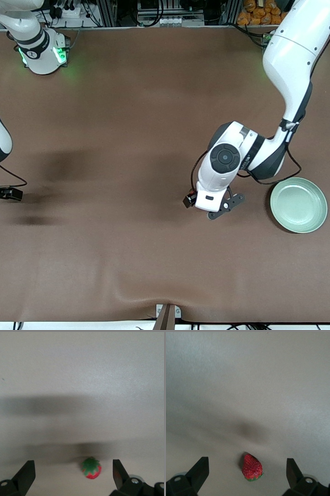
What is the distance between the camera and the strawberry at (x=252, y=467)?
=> 197 mm.
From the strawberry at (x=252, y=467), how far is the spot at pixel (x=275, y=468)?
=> The distance is about 42 mm.
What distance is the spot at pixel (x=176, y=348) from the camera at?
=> 188 mm from the camera.
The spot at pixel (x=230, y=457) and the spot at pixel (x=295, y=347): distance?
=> That's roughly 190 mm.
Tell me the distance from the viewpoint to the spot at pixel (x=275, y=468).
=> 212 mm from the camera.
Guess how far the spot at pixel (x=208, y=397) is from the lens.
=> That's 197 mm.
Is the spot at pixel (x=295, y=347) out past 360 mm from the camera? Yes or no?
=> No
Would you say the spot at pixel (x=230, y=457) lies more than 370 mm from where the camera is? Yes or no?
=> No
